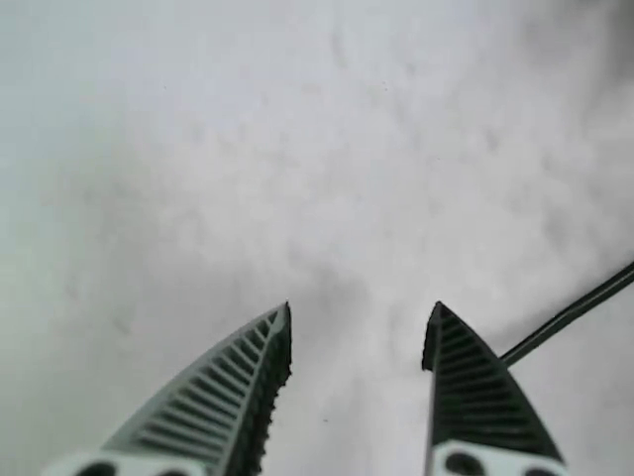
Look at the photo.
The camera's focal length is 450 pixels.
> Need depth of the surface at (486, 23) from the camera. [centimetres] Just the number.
14.7
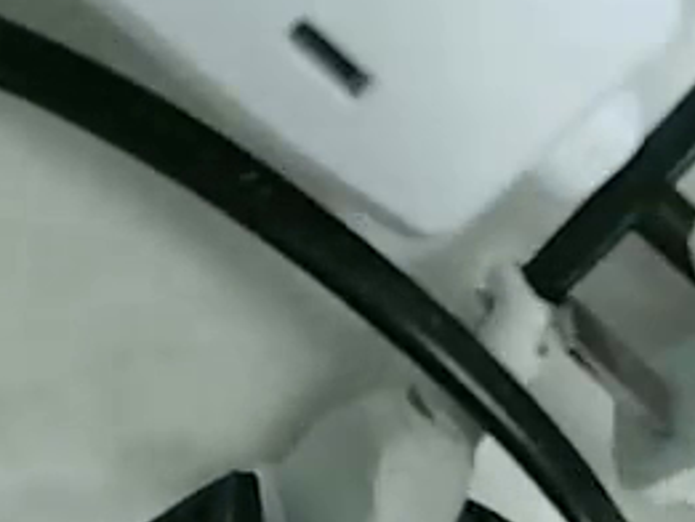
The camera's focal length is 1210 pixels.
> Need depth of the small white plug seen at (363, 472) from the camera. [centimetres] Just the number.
12.1
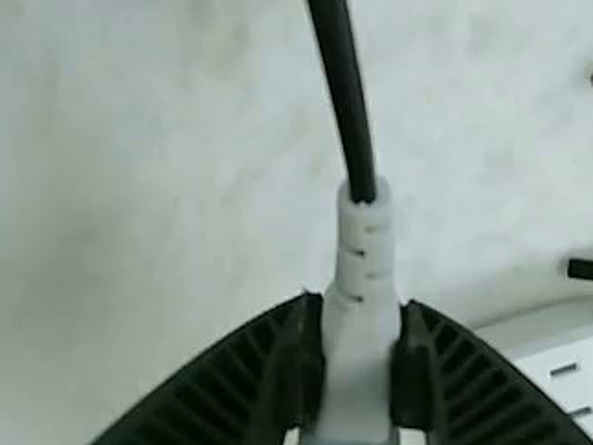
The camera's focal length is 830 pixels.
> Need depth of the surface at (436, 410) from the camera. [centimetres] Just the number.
10.8
